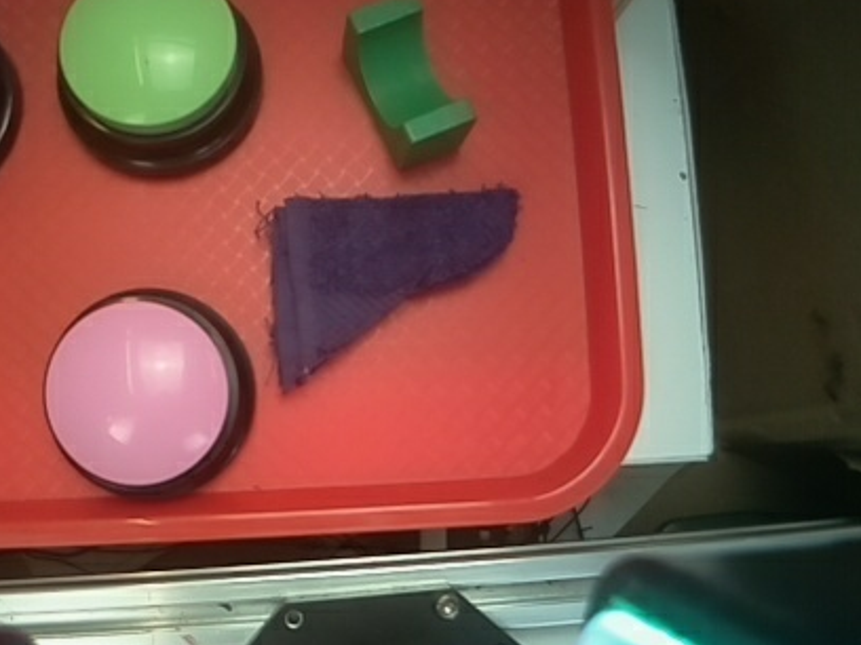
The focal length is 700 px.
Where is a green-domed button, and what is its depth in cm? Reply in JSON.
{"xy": [157, 49], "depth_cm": 26.7}
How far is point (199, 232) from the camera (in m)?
0.296
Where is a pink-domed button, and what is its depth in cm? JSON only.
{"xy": [146, 391], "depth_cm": 26.3}
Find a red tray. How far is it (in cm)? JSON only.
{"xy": [575, 222], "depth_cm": 30.1}
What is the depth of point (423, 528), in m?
0.286
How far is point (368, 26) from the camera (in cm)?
26.9
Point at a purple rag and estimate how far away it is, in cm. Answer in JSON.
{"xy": [374, 270], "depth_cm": 28.7}
